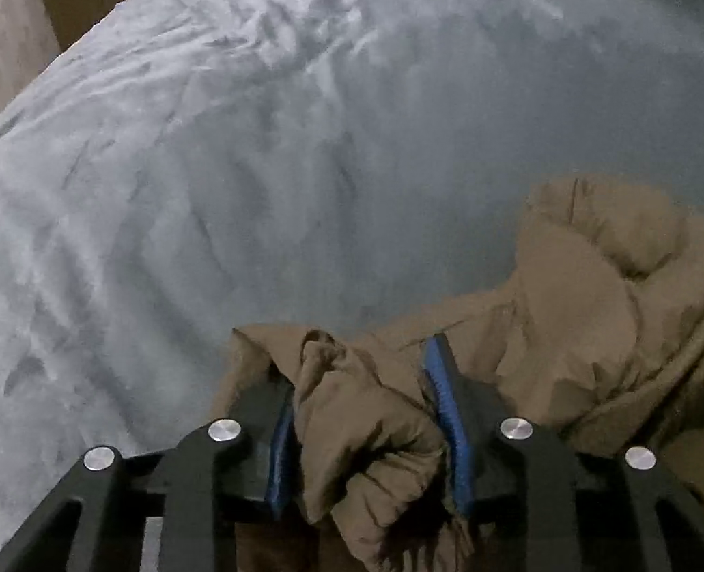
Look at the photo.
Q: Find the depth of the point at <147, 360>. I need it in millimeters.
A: The depth is 247 millimeters.
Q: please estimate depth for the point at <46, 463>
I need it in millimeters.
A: It's about 200 millimeters away.
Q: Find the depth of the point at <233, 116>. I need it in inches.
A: Looks like 15.3 inches.
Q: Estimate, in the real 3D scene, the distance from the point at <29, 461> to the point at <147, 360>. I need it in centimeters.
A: About 11.6 centimeters, straight-line.
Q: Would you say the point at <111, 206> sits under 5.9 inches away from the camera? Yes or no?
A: no
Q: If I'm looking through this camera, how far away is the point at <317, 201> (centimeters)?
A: The depth is 32.5 centimeters.
